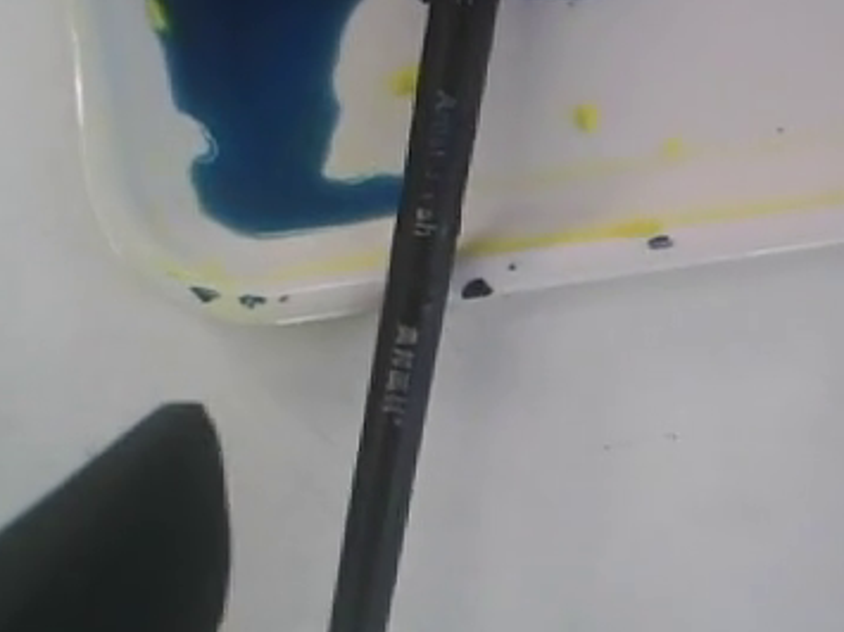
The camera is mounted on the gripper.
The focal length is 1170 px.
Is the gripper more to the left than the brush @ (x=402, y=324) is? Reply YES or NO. NO
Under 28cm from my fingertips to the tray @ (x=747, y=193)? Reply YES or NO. YES
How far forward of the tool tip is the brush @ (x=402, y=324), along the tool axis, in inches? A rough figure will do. 4in
